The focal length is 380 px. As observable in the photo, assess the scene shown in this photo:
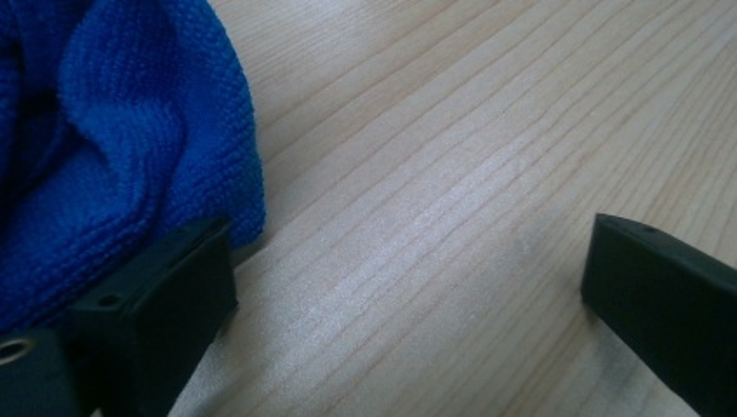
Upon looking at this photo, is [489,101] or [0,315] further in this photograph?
[489,101]

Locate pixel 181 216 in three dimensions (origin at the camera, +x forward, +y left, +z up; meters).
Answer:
(0.084, 0.042, -0.002)

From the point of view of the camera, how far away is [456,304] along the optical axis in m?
0.10

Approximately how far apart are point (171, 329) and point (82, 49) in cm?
7.2

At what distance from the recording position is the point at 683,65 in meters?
0.13

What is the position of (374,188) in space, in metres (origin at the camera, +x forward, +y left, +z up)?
(0.111, -0.002, 0.006)

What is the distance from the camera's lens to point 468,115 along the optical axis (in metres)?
0.12

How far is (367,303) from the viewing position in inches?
3.82

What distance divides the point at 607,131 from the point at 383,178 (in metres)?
0.07

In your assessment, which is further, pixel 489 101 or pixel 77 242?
pixel 489 101

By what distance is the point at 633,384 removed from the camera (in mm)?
88

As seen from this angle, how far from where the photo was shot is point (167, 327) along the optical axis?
0.06 m

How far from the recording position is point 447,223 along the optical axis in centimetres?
10.6

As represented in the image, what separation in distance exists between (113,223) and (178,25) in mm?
49

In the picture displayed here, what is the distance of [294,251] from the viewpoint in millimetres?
103

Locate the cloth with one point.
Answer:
[112,157]

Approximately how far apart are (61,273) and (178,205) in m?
0.03

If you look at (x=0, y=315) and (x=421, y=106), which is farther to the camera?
(x=421, y=106)
